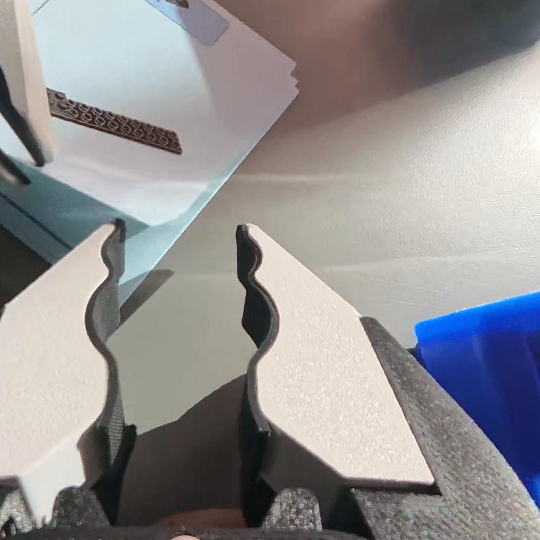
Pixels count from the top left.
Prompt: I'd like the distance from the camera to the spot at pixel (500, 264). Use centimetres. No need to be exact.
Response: 21cm

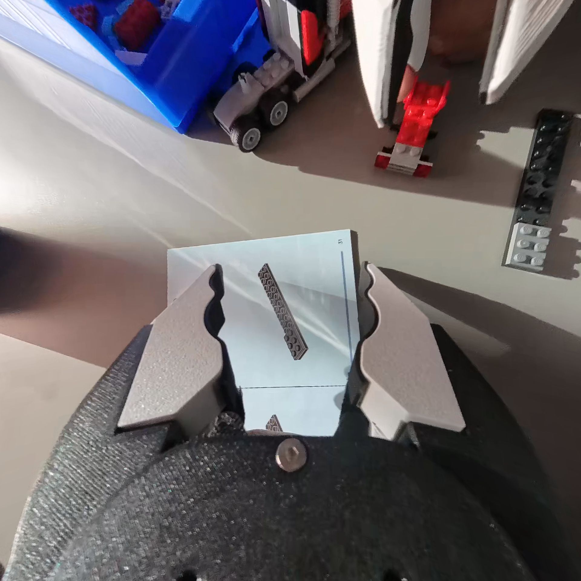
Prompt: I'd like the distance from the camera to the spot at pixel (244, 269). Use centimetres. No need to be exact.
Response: 16cm

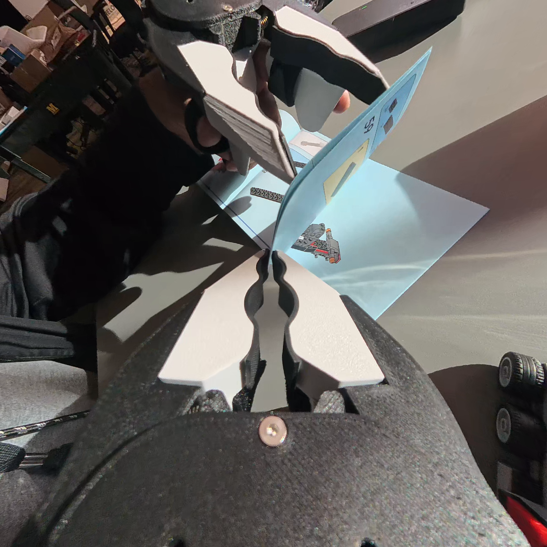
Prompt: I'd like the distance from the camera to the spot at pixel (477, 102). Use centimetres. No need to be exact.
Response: 19cm

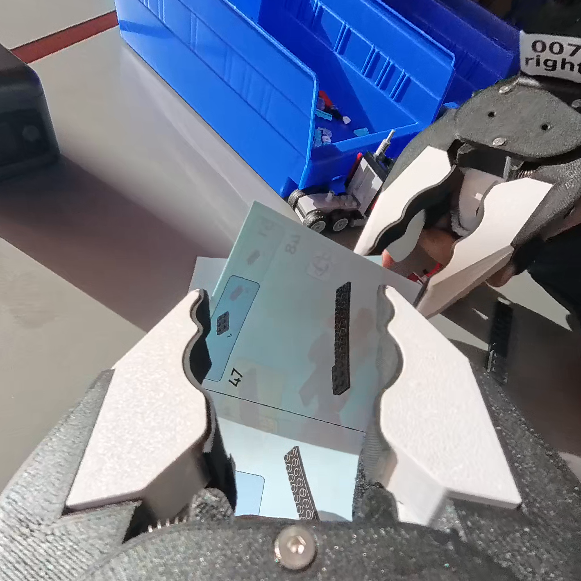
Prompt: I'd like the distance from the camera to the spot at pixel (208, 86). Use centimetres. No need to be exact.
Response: 31cm

